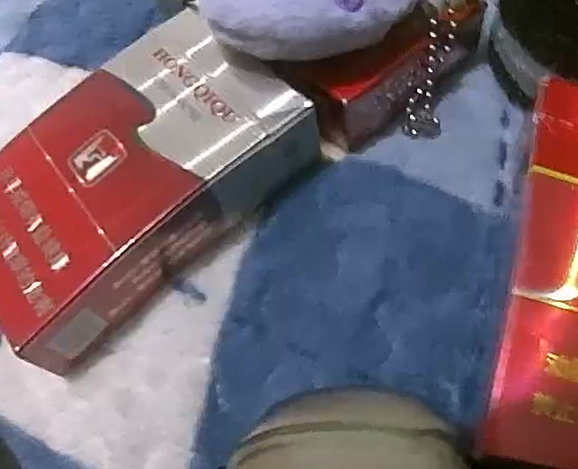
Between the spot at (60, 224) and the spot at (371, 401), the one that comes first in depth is the spot at (371, 401).
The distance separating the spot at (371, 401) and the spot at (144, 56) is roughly 0.113m.
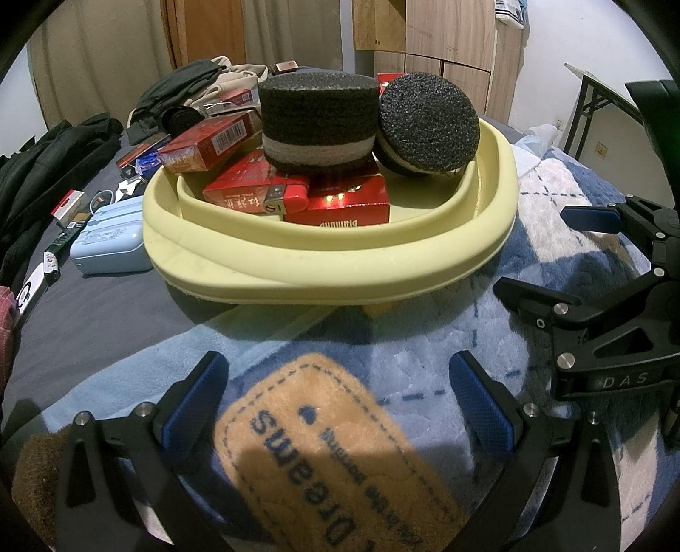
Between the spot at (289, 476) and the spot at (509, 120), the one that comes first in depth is the spot at (289, 476).
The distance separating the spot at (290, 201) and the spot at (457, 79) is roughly 1.923m.
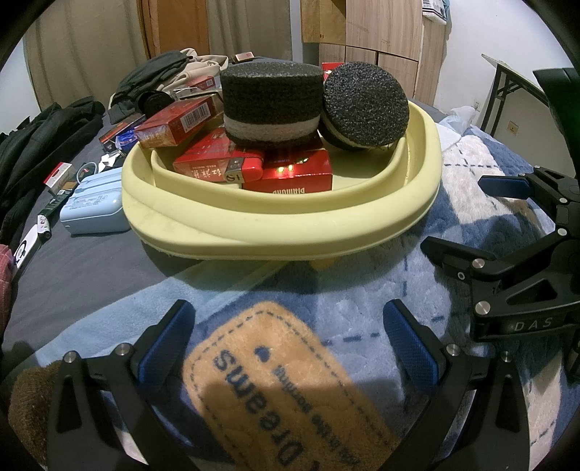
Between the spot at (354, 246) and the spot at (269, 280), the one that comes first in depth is the spot at (354, 246).
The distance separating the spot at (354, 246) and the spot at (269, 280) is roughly 0.055m.
